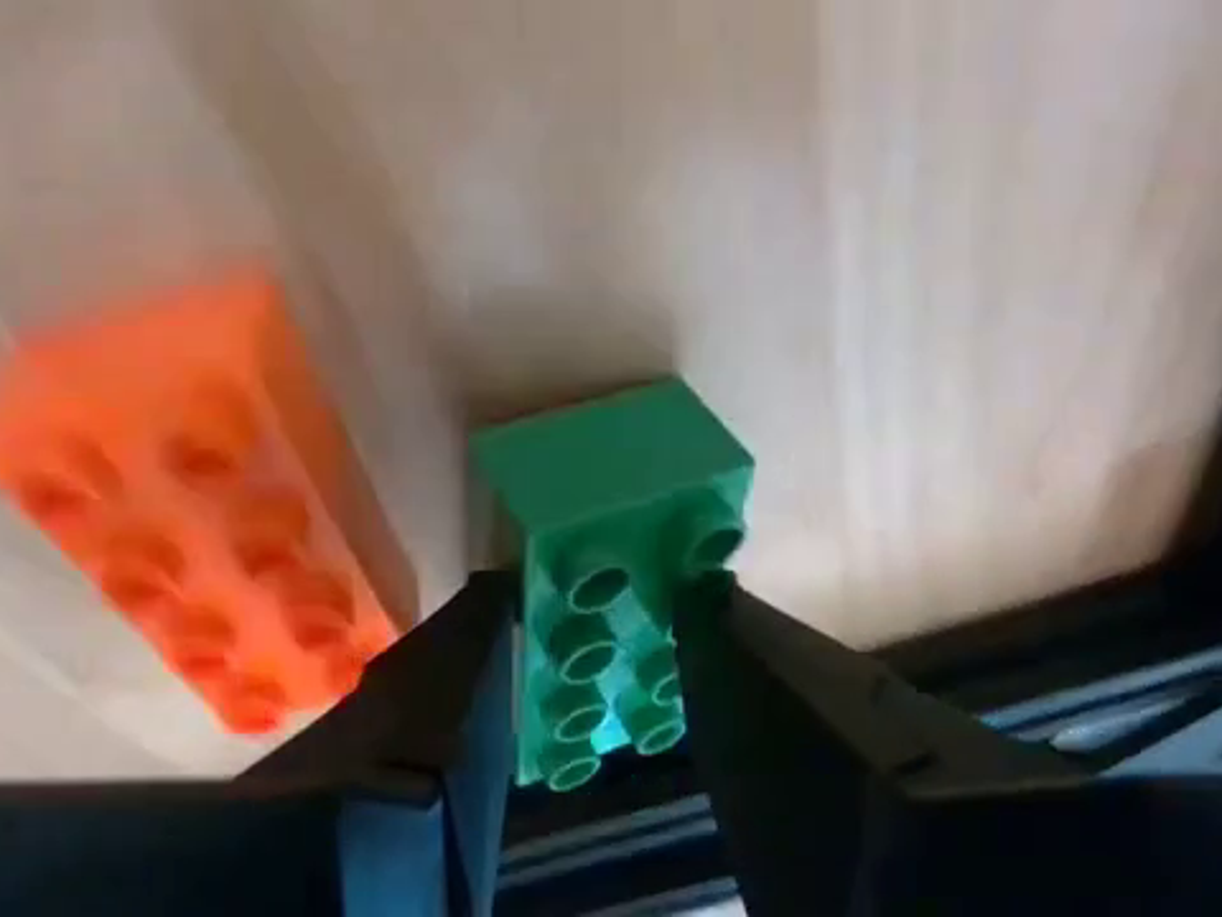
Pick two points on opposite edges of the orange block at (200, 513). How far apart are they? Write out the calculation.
True size ≈ 3.4 cm
Edge pixels: (78, 566), (347, 450)
Size in pixels = √((347 - 78)² + (566 - 450)²) = 293 px
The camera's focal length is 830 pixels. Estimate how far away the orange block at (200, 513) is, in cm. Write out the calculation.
Distance = focal length · true size / size in pixels = 830 · 3.4 / 293 = 9.6 cm
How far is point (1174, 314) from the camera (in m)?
0.113
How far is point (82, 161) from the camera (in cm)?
8.2
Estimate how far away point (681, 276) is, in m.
0.100
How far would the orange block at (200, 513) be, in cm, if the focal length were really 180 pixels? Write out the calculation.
Distance = focal length · true size / size in pixels = 180 · 3.4 / 293 = 2.1 cm
